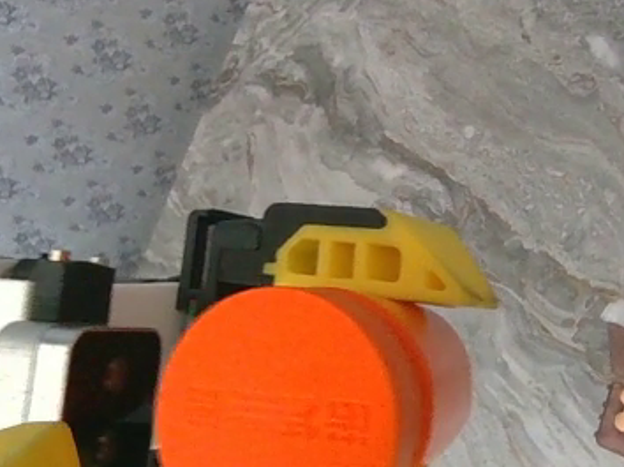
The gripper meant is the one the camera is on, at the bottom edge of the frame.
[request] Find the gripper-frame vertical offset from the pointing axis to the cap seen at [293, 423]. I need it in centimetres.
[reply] Go 2.1 cm down.
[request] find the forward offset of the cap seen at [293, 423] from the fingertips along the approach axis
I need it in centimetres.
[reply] Around 2.6 cm to go.
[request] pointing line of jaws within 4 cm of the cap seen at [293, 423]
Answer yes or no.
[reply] yes
